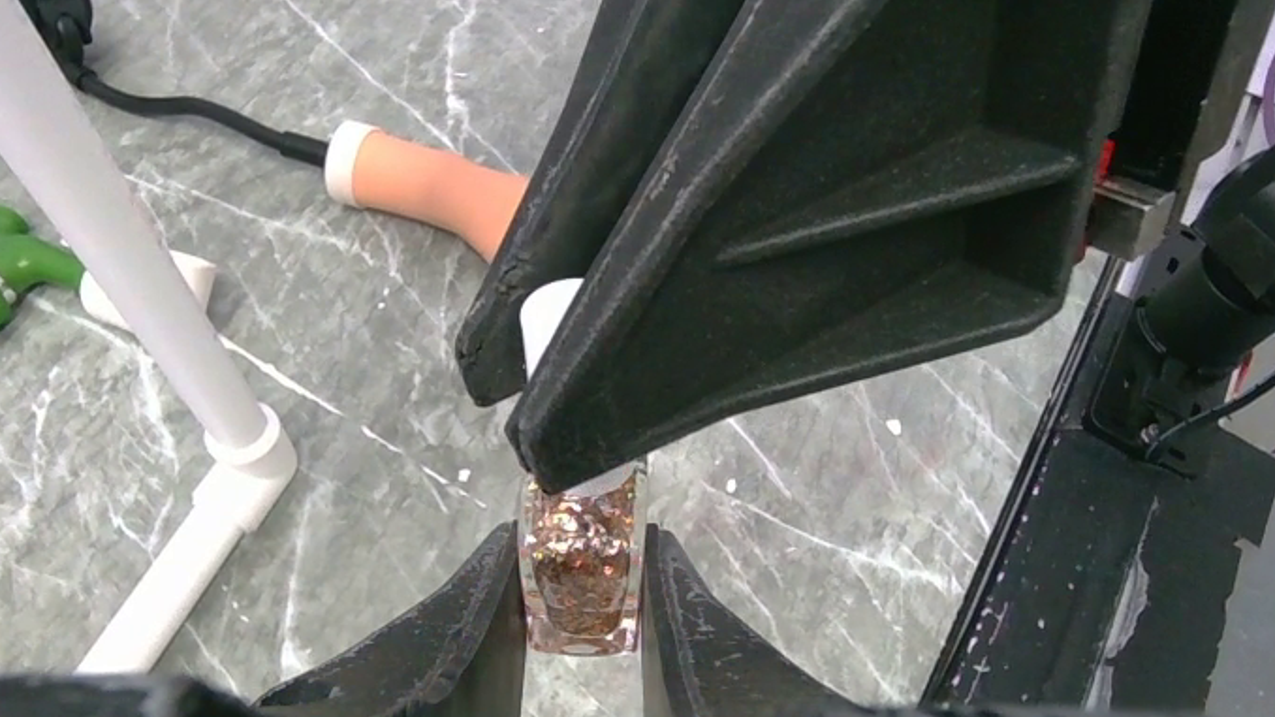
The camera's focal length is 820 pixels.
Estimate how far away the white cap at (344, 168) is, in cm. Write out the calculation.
Actual size ≈ 4.6 cm
Endpoints: (337, 201), (355, 122)
Size in the image = sqrt((355 - 337)^2 + (201 - 122)^2) = 81 px
Depth = focal length * actual size / size in the image = 820 * 4.6 / 81 = 46.6 cm
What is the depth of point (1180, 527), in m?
0.448
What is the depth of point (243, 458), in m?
0.370
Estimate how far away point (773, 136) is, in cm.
9.4
